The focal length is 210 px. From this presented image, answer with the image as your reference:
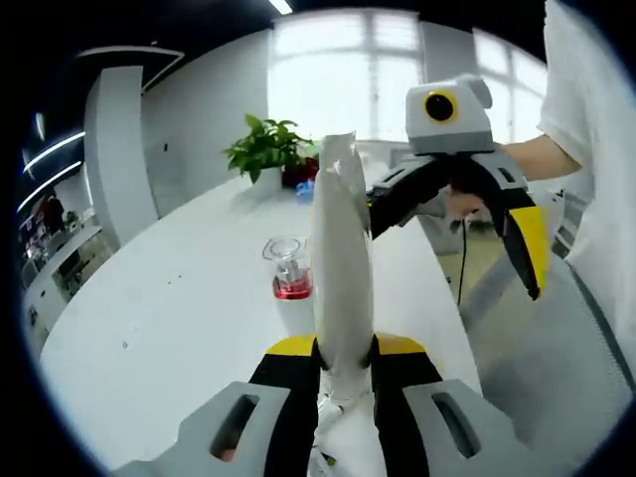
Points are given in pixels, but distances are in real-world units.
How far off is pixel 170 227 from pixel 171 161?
7.774 feet

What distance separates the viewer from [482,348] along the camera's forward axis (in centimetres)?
22.9

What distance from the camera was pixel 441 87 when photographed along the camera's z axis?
0.114 meters

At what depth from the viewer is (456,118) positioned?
0.123m

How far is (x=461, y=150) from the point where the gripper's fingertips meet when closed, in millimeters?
169

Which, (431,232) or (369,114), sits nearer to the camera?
(431,232)

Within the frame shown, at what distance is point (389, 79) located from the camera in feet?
5.282

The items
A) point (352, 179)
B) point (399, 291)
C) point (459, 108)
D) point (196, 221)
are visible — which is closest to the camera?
point (352, 179)

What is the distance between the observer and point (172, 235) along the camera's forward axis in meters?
0.613

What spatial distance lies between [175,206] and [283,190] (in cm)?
262.1

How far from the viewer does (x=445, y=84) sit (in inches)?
4.44

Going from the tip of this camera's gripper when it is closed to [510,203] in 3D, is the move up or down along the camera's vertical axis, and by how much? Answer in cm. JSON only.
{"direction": "up", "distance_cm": 7.5}

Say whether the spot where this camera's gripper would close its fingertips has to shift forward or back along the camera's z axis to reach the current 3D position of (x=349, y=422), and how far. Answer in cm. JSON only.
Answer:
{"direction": "forward", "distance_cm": 4.8}

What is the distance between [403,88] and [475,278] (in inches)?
76.20

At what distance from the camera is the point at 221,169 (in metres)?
2.179

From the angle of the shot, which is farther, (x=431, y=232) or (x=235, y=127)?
(x=235, y=127)

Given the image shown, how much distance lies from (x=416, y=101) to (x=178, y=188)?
10.612 feet

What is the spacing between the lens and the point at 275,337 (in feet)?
0.925

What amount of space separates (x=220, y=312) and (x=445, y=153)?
39.9 centimetres

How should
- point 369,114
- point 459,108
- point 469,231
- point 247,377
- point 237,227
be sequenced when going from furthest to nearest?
point 469,231 → point 369,114 → point 237,227 → point 247,377 → point 459,108

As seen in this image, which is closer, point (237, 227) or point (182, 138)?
point (237, 227)

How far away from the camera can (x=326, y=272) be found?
0.077 m

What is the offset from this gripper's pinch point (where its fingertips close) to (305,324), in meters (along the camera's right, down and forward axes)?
(-0.031, 0.033, 0.083)

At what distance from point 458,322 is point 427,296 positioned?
7.7 cm

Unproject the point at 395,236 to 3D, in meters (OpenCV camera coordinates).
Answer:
(0.149, -0.023, 0.540)

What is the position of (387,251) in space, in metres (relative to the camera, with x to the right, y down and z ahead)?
(0.112, 0.016, 0.473)

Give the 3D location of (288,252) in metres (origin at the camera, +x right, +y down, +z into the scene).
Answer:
(-0.043, 0.007, 0.180)
